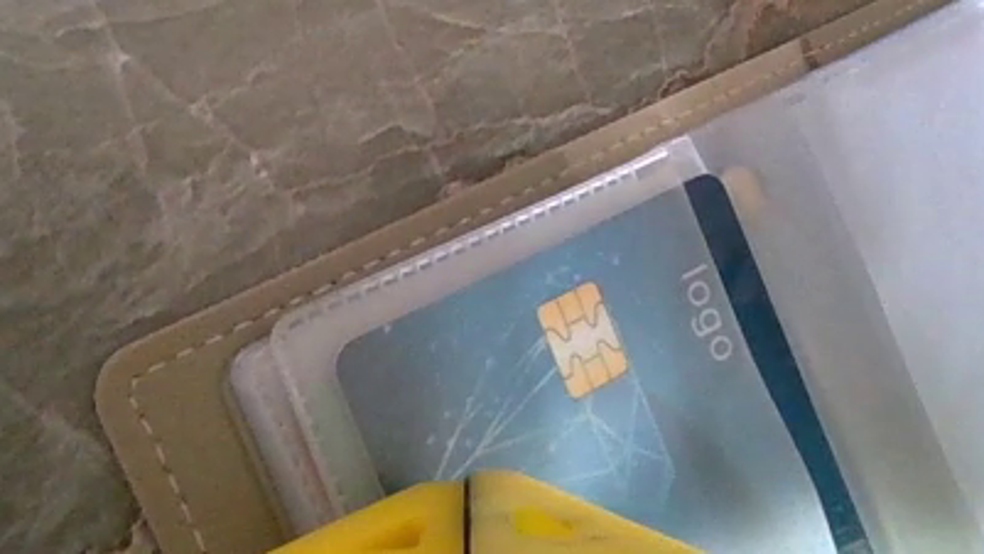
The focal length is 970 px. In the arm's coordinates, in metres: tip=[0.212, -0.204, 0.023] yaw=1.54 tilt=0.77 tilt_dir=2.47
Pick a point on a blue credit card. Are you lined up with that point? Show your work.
Blue credit card: at (548, 400)
Where the gripper would land, going straight down: (420, 499)
Error right in the image: about 0.014 m
Error up in the image: about 0.010 m
Image right, in the arm's axes = (cos(yaw), sin(yaw)) = (cos(1.54), sin(1.54)) = (0.031, 1.000)
Image up, in the arm's axes = (-sin(yaw), cos(yaw)) = (-1.000, 0.031)
Move = error right * image right + error up * image up = 0.014 * (0.031, 1.000) + 0.010 * (-1.000, 0.031) = (-0.010, 0.014) m
New position = tip + move = (0.212, -0.204) + (-0.010, 0.014) = (0.202, -0.190) m
Distance to move = sqrt((-0.010)^2 + 0.014^2) = 0.017 m
Lined up (within 0.02 m)? 0.017 < 0.02, so yes
